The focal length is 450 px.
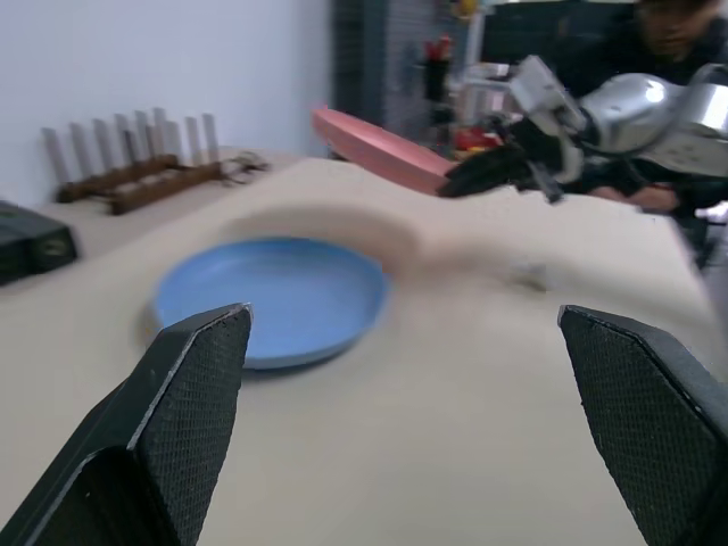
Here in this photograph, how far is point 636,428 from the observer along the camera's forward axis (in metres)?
0.074

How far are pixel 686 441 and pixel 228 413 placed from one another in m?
0.077

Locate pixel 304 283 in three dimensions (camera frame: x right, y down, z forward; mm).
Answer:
(-56, 7, 406)

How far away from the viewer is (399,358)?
32.7cm

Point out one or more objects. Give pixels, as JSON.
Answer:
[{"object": "blue plate", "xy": [273, 296]}]

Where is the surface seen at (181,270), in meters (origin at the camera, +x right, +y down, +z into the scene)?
(-0.160, -0.006, 0.387)

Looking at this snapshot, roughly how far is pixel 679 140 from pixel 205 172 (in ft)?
1.983

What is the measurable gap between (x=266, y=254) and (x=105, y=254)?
0.179 m

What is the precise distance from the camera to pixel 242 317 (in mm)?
95

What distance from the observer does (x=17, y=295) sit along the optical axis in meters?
0.391

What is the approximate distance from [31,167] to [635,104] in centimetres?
67.3

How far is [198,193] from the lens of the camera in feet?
2.111

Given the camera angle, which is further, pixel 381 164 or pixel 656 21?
pixel 656 21

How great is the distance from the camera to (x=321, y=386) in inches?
11.75

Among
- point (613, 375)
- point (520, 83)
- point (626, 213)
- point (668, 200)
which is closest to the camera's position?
point (613, 375)

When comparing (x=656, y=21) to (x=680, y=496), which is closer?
(x=680, y=496)

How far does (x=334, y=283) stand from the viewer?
0.405 meters

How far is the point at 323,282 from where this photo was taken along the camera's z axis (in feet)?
1.338
